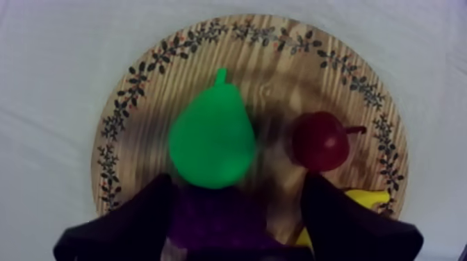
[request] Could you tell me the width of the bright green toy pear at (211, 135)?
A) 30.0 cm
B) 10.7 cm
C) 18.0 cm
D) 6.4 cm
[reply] D
